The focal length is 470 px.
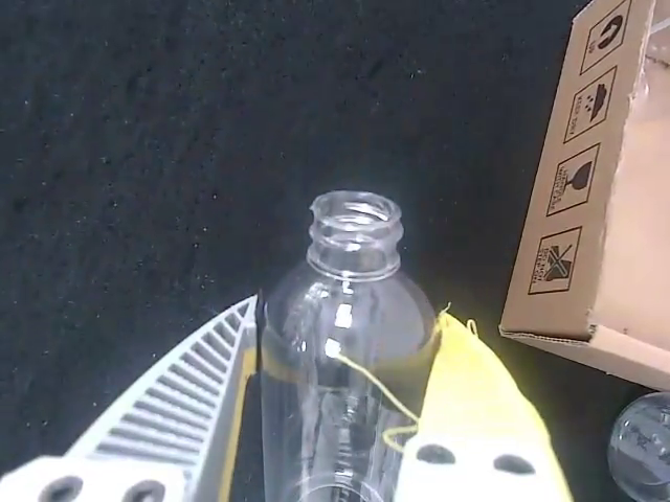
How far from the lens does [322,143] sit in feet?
0.632

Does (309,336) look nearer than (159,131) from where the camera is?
Yes

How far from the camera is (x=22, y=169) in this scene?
17.4cm

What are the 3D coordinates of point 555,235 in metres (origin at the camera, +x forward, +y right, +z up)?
(0.173, 0.085, 0.003)

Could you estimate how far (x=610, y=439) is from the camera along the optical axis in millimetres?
186

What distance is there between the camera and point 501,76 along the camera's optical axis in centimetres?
21.0

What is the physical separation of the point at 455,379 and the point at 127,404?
0.214 ft

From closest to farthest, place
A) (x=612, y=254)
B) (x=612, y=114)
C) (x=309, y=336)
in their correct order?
(x=309, y=336)
(x=612, y=114)
(x=612, y=254)

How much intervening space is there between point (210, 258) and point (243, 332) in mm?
68

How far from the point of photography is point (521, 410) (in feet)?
0.295

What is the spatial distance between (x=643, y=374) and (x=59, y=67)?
0.239m

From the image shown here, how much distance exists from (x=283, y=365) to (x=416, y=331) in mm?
32

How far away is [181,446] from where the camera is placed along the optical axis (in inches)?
3.31

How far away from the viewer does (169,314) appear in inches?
6.81

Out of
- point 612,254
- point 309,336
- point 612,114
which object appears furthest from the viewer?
point 612,254

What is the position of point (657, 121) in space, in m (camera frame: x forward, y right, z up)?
(0.217, 0.153, 0.056)

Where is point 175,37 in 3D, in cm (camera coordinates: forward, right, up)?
(19.2, -5.9, 8.3)

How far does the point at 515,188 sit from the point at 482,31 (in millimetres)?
73

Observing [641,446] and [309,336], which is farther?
[641,446]

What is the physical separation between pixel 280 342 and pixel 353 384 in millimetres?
20

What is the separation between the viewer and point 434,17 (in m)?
0.211

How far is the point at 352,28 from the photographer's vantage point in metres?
0.204

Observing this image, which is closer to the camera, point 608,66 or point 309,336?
point 309,336
